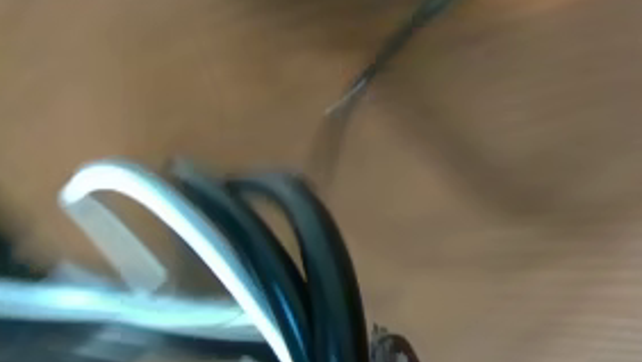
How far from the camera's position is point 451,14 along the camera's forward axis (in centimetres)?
29.5

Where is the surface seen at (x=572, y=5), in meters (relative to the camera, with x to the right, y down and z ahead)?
(0.086, -0.060, 0.249)

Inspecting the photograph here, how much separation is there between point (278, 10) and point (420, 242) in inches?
6.15

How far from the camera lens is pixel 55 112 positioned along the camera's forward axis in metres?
0.785

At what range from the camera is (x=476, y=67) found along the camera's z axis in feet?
0.947

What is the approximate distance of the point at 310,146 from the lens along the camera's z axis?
394 millimetres

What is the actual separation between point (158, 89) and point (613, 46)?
0.383 metres

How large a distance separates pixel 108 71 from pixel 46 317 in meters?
0.454

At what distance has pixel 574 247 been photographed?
0.263 m

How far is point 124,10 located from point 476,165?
39.0cm

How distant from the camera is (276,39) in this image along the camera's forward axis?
40.9 cm

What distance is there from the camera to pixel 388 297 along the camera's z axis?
0.356 m

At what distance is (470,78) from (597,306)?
0.099 m

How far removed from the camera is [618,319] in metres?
0.252

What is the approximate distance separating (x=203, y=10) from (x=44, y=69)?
403 mm

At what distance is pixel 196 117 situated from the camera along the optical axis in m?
0.505

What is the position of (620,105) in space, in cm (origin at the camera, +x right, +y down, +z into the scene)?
(9.8, -2.5, 23.9)

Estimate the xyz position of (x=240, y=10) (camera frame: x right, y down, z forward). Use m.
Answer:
(-0.048, -0.102, 0.436)
